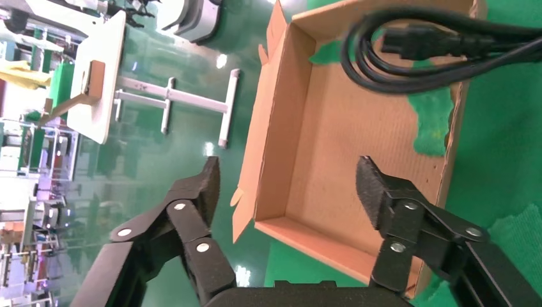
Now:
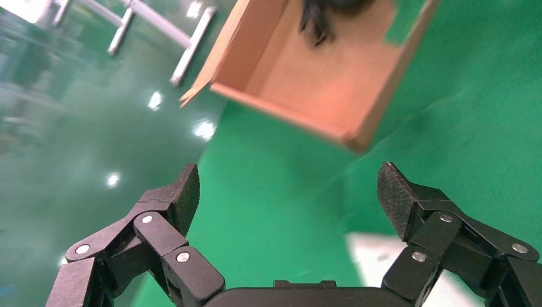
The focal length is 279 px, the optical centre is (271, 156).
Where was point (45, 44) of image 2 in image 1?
[113, 135]
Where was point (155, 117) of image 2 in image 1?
hidden
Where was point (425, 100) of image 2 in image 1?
[485, 217]
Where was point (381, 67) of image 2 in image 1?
[422, 179]
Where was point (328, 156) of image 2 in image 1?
hidden
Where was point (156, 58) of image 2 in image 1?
[201, 123]
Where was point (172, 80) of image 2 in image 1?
[220, 143]
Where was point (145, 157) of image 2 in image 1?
[214, 216]
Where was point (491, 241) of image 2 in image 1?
on the gripper
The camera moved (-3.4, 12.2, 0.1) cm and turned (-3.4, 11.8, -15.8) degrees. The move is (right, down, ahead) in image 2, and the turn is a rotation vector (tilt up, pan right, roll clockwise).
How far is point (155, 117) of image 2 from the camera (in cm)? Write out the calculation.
Match in image 1: hidden, so can't triangulate
Estimated depth ~ 181.5 cm
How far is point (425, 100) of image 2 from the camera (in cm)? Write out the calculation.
Match in image 1: (485, 217)
Lens distortion: small
Corrected for the turn = (485, 217) rotated by (3.4, -11.8, 15.8) degrees = (385, 236)
Parallax in y = 236 - 100 = 136 px
Pixels from centre = 236 - 156 = 80 px
Depth = (focal length * move down - pixels from centre * move ahead) / parallax = (279 * 12.2 - 80 * 0.1) / 136 = (3403.8 - 8) / 136 = 3395.8 / 136 = 25.0 cm
